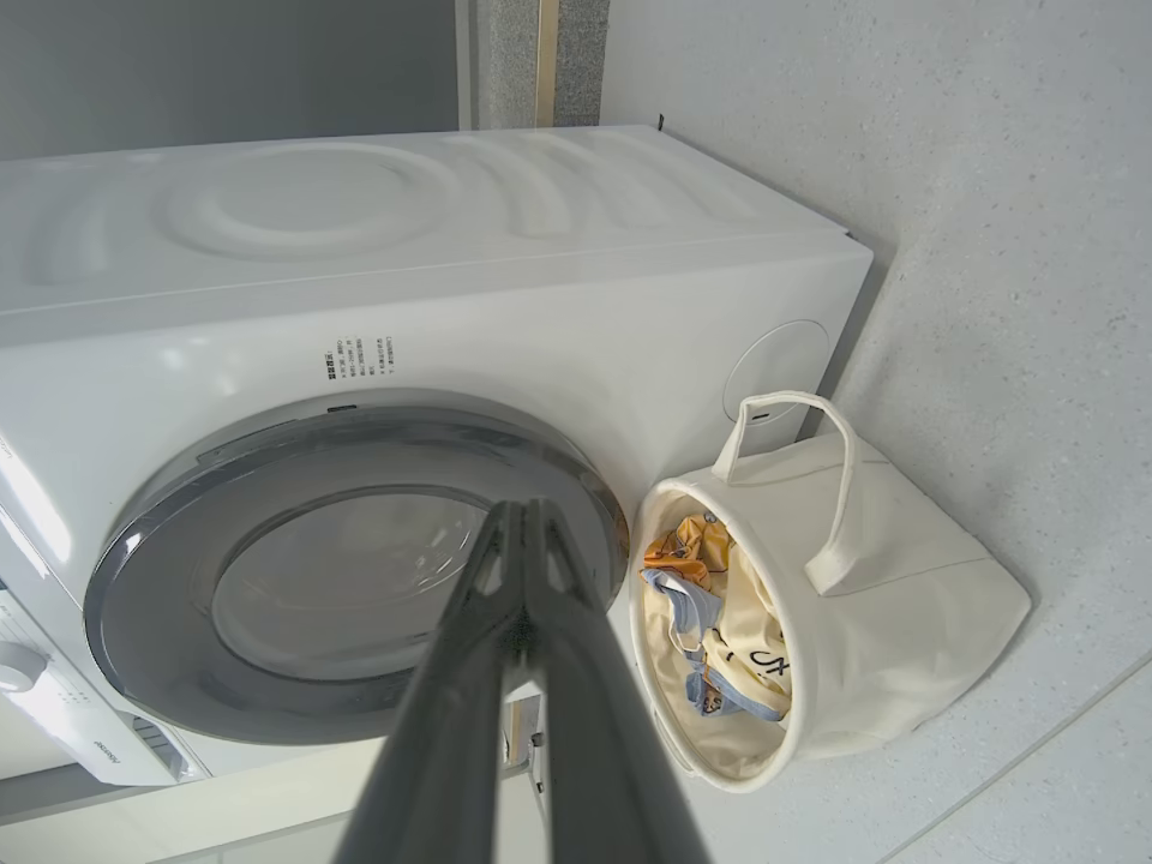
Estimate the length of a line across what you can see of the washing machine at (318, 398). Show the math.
True size ≈ 66.3 cm
Opposite edges: (300, 141), (344, 742)
Size in the image = √((344 − 300)² + (742 − 141)²) = 603 px
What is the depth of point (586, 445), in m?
0.528
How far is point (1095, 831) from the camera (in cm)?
40.4
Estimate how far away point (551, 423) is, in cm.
50.1
